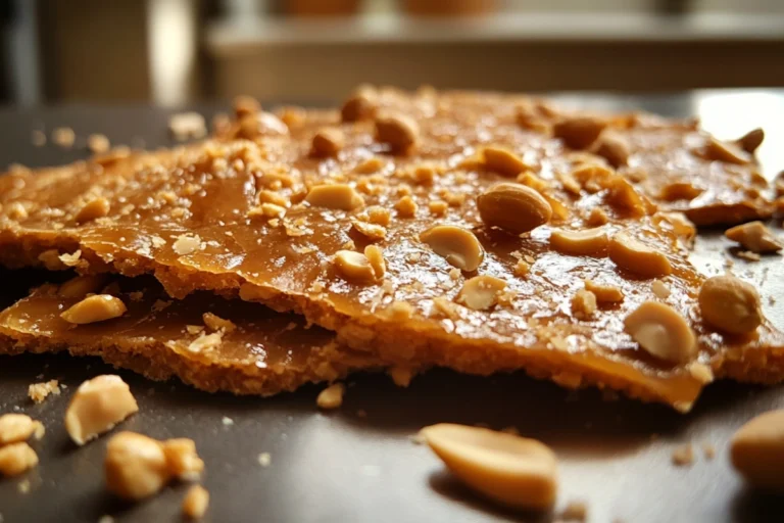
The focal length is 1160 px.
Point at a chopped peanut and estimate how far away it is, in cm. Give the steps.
Pixel: (497, 464)
Edge pixels: (422, 430), (556, 489)
Size in pixels = sqrt((556 - 422)^2 + (489 - 430)^2) = 146 px
Actual size ≈ 1.6 cm
Depth = focal length * actual size / size in pixels = 1160 * 1.6 / 146 = 12.7 cm
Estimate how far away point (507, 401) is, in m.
0.14
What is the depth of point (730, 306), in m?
0.14
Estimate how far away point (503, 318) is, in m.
0.14
